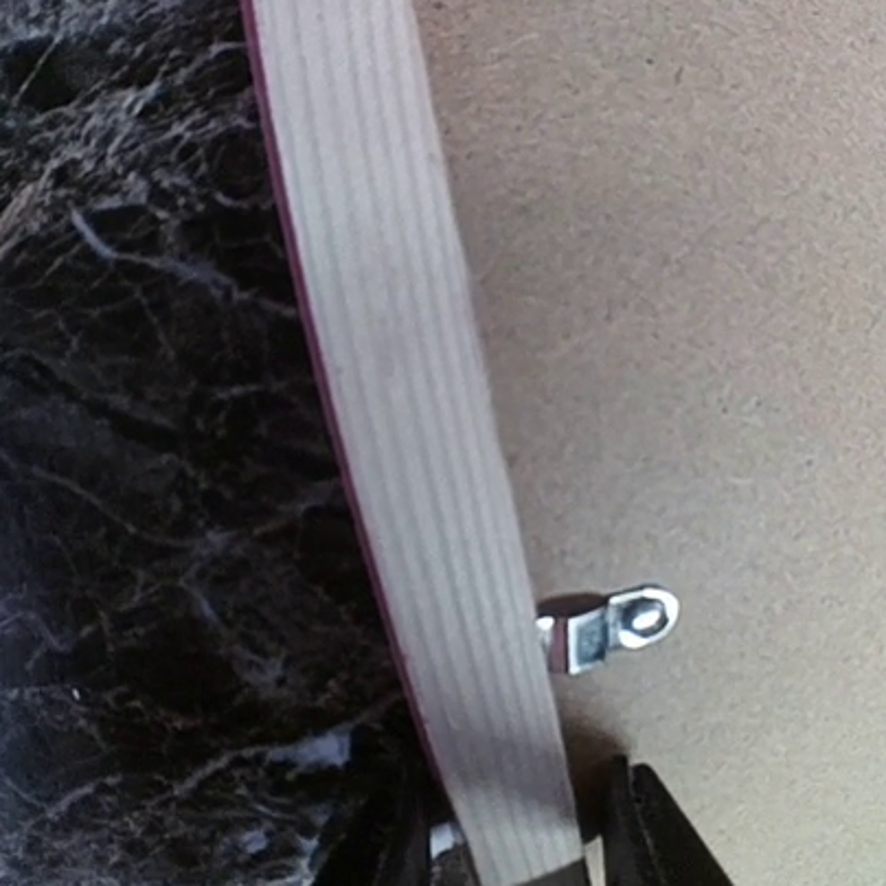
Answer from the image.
camera view, up or down, to get the fingers pointed at the metal clip near 584,628 Answer: Up.
How far is it, along the gripper's heading, from the fingertips to the metal clip near 584,628? Answer: 11 millimeters.
